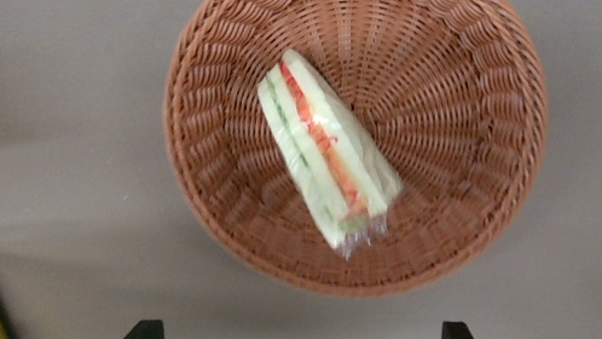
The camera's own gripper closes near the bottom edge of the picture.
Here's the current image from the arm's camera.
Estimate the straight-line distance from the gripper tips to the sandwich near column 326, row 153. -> The gap is 174 millimetres.
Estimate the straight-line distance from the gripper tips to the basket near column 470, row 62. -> The gap is 283 millimetres.
